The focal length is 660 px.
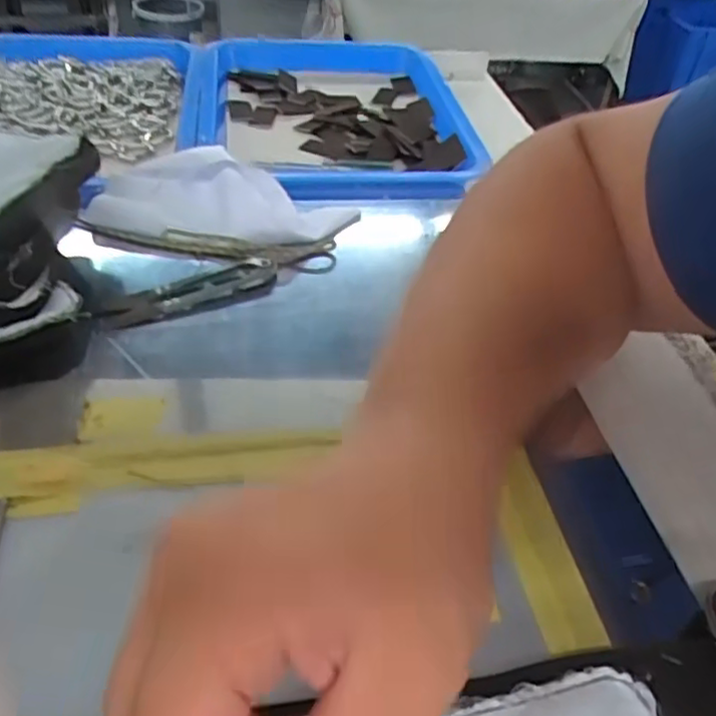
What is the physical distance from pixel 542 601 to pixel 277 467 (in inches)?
4.87

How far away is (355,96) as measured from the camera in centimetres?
64.1

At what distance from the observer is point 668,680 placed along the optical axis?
23.8cm

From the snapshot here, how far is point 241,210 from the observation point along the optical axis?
41.5cm

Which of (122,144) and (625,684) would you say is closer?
(625,684)

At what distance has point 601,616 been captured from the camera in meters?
0.260

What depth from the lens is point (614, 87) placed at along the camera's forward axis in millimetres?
2099

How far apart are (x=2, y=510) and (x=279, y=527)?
16.3 cm

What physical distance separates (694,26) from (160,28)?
1838 mm

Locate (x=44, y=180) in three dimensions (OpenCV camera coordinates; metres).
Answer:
(-0.165, -0.094, 0.349)

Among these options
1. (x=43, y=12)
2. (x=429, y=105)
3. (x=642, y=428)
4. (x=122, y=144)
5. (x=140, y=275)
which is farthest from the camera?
(x=43, y=12)

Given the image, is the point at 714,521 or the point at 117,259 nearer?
the point at 714,521

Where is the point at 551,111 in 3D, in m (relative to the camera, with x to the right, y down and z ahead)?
(0.711, -0.907, 2.447)

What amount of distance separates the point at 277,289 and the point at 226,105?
0.298 metres

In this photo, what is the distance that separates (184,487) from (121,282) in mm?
173

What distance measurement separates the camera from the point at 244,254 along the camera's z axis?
0.410 meters

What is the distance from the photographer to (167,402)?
0.322 metres

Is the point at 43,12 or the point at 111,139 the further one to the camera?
the point at 43,12

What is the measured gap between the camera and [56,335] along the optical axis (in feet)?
1.151

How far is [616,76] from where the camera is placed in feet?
6.835

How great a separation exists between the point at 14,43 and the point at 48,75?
60 millimetres

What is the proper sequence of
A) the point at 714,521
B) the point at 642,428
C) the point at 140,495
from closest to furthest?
1. the point at 140,495
2. the point at 714,521
3. the point at 642,428

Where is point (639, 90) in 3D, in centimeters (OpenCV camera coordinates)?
(92.8, -88.2, 219.3)
